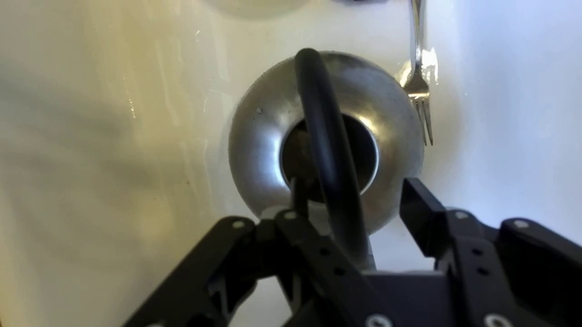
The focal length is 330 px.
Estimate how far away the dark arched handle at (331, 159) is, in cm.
15.6
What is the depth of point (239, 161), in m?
0.29
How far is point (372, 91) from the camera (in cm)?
27.4
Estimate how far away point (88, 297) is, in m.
0.32
